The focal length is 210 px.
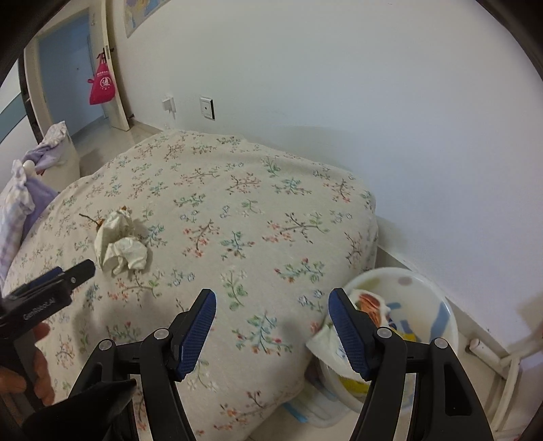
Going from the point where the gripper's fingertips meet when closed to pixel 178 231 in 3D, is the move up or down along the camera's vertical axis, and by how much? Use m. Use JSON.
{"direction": "up", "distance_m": 0.046}

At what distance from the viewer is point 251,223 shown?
26.4 cm

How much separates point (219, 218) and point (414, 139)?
0.384 meters

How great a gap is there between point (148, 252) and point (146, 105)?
152.9cm

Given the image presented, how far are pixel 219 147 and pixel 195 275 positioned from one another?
252 mm

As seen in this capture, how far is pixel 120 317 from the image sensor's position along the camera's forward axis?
0.182m

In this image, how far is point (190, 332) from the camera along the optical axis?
7.6 cm

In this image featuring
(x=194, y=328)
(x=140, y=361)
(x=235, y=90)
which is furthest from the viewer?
(x=235, y=90)

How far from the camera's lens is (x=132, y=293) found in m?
0.203

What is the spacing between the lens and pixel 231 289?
0.210m

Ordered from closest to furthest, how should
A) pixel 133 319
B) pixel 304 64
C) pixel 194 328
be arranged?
1. pixel 194 328
2. pixel 133 319
3. pixel 304 64

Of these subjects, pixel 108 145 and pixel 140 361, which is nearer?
pixel 140 361

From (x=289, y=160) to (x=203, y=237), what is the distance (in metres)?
0.194

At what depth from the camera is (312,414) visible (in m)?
0.262

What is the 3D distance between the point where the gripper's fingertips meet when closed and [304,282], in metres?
0.089

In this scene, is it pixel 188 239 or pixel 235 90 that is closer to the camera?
pixel 188 239

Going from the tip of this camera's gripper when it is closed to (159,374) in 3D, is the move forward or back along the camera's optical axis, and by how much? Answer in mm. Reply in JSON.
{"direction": "back", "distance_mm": 78}

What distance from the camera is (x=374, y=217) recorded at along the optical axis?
310 millimetres

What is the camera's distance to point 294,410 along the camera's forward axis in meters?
0.271

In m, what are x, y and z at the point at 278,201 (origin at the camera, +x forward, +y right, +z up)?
(0.288, 0.008, 0.051)

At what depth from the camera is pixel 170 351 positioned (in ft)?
0.215

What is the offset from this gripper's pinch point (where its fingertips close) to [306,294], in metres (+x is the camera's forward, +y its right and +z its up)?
(0.074, 0.033, -0.020)

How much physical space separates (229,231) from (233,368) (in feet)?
0.526

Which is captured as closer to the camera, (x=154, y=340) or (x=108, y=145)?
(x=154, y=340)

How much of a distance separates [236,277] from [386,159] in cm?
38.5

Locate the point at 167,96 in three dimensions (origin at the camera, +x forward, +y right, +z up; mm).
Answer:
(834, -570, 770)

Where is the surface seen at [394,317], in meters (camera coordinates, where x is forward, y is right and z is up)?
(0.292, 0.205, -0.134)
